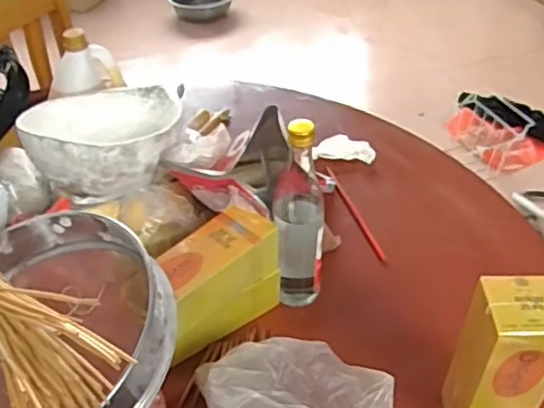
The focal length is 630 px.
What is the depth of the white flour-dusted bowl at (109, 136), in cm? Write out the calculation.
Edge pixels: (20, 141), (183, 111)
True size ≈ 23.3 cm
Apparent size = sqrt((183 - 20)^2 + (141 - 111)^2) = 166 px
Depth = focal length * true size / apparent size = 630 * 23.3 / 166 = 88.4 cm
